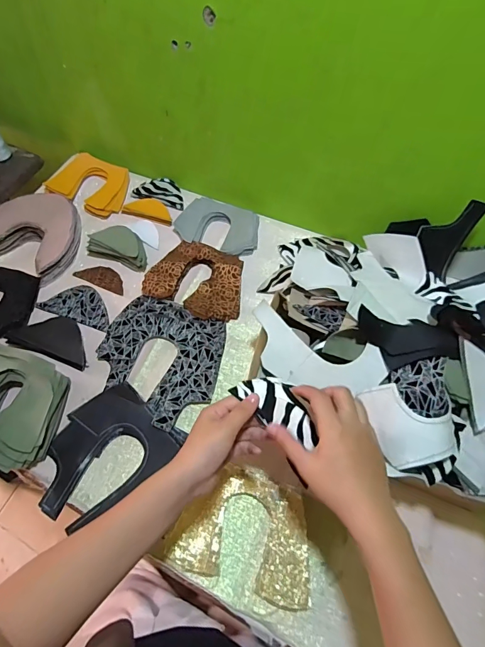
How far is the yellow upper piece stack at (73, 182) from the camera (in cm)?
84.7
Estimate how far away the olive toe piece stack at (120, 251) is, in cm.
73.8
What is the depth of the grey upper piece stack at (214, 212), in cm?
76.6
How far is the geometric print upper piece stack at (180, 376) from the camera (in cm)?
62.9
